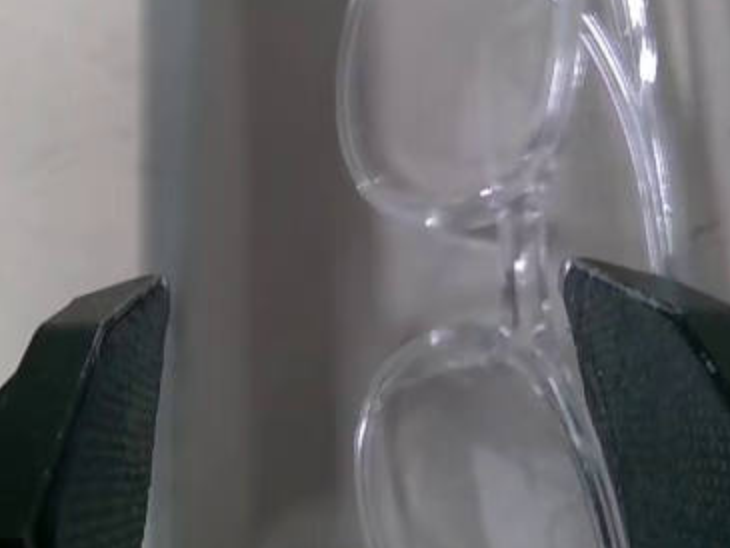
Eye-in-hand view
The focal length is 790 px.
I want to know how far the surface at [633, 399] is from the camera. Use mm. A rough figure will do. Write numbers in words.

Eighty-eight millimetres.

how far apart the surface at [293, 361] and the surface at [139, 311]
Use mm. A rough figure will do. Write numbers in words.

Fifty-five millimetres.

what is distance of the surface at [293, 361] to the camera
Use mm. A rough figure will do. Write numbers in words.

One hundred forty-two millimetres.

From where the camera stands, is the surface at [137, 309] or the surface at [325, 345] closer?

The surface at [137, 309].

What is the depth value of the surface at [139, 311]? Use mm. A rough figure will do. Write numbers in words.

Eighty-nine millimetres.

